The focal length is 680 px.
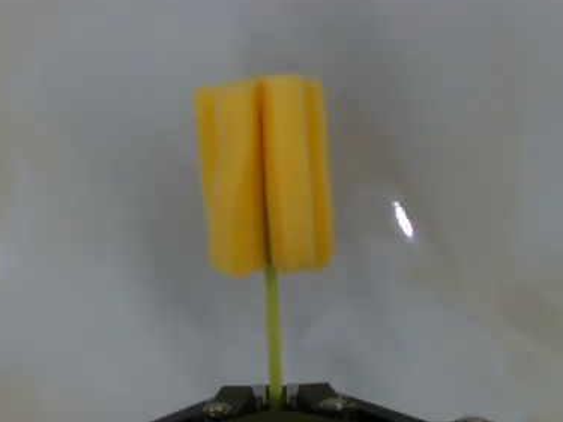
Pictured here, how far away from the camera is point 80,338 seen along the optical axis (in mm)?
300

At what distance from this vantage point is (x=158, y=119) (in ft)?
0.951

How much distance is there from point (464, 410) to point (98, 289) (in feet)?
0.589

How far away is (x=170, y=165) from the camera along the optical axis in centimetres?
29.3

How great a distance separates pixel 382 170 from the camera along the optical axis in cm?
30.1

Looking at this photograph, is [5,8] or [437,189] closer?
[5,8]

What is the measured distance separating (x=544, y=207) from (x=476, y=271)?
0.042 metres

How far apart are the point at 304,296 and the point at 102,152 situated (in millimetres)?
109

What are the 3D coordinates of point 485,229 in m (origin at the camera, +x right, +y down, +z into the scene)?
(0.093, 0.008, 0.309)

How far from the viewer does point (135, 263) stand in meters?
0.298

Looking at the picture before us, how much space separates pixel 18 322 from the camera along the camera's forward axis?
0.297 meters

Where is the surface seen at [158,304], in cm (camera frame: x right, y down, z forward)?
(-5.5, 4.1, 30.1)

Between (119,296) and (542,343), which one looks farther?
(542,343)

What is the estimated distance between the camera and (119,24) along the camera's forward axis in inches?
11.14

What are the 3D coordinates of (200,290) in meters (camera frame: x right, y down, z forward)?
(-0.036, 0.036, 0.302)

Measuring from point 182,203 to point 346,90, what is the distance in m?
0.086

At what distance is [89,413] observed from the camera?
30.5cm

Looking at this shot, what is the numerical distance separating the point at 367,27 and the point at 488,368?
166mm

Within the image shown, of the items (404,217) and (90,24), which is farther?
(404,217)

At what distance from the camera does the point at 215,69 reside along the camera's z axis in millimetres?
289

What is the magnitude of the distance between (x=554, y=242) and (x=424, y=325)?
71 millimetres
